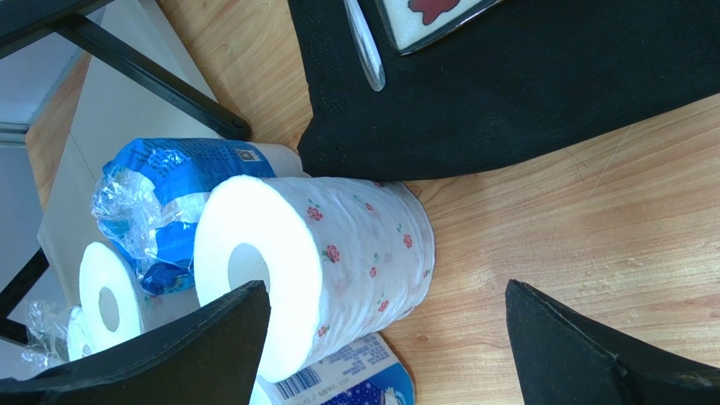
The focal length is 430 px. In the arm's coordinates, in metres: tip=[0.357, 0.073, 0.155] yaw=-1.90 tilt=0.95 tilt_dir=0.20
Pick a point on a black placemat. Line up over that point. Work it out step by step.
Black placemat: at (560, 69)
Going straight down, the gripper lands at: (519, 248)
Gap right in the image ≈ 0.025 m
Gap up in the image ≈ 0.097 m
Image right, in the arm's axes = (cos(yaw), sin(yaw)) = (cos(-1.90), sin(-1.90)) = (-0.323, -0.946)
Image up, in the arm's axes = (-sin(yaw), cos(yaw)) = (0.946, -0.323)
Move = gap right × image right + gap up × image up = 0.025 × (-0.323, -0.946) + 0.097 × (0.946, -0.323) = (0.084, -0.055) m
New position = tip + move = (0.357, 0.073) + (0.084, -0.055) = (0.441, 0.018) m
Distance to move = √(0.084² + (-0.055)²) = 0.100 m
Lined up to begin with (within 0.02 m)? 0.100 ≥ 0.02, so no
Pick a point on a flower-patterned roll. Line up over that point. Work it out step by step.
Flower-patterned roll: at (328, 236)
Going straight down, the gripper lands at: (519, 248)
Gap right in the image ≈ -0.062 m
Gap up in the image ≈ 0.013 m
Image right, in the arm's axes = (cos(yaw), sin(yaw)) = (cos(-1.90), sin(-1.90)) = (-0.323, -0.946)
Image up, in the arm's axes = (-sin(yaw), cos(yaw)) = (0.946, -0.323)
Move = gap right × image right + gap up × image up = -0.062 × (-0.323, -0.946) + 0.013 × (0.946, -0.323) = (0.032, 0.054) m
New position = tip + move = (0.357, 0.073) + (0.032, 0.054) = (0.389, 0.127) m
Distance to move = √(0.032² + 0.054²) = 0.063 m
Lined up to begin with (within 0.02 m)? 0.063 ≥ 0.02, so no
